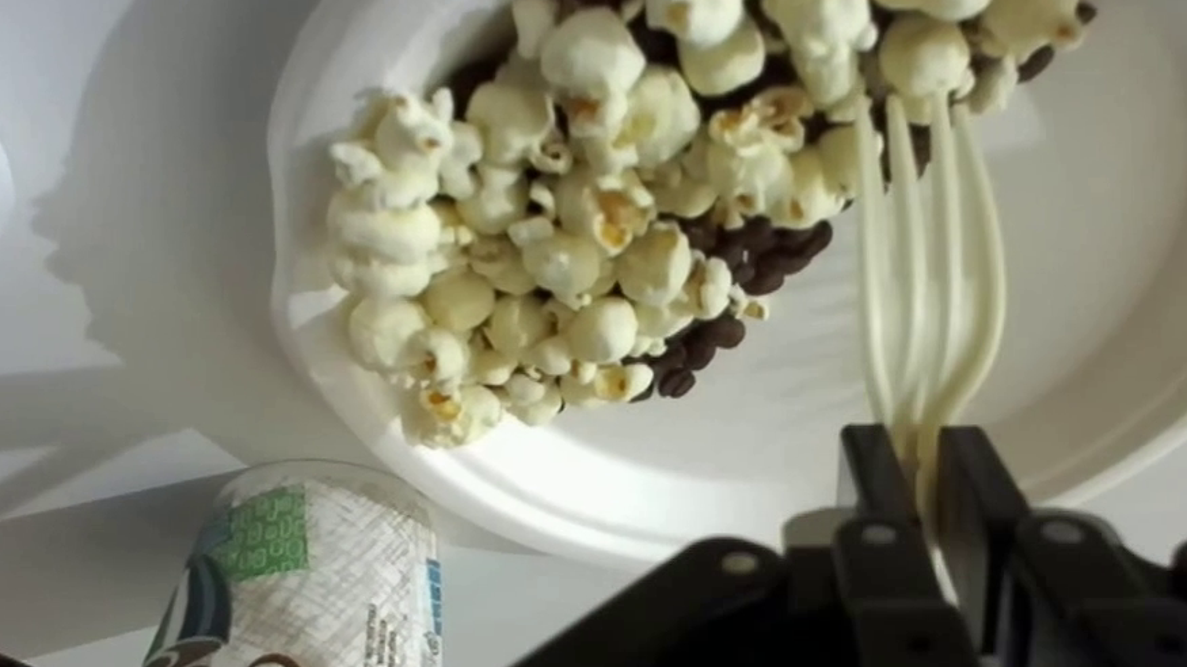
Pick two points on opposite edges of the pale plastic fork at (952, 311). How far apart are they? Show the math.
True span ≈ 2.4 cm
Edge pixels: (862, 313), (1004, 310)
Apparent span = sqrt((1004 - 862)^2 + (313 - 310)^2) = 142 px
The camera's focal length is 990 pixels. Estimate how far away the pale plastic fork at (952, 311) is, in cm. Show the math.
Depth = focal length * true span / apparent span = 990 * 2.4 / 142 = 16.7 cm
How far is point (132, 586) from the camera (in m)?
0.302
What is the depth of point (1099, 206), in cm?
21.6
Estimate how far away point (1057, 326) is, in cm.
24.5
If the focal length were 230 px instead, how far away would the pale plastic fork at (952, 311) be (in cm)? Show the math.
Depth = focal length * true span / apparent span = 230 * 2.4 / 142 = 3.9 cm
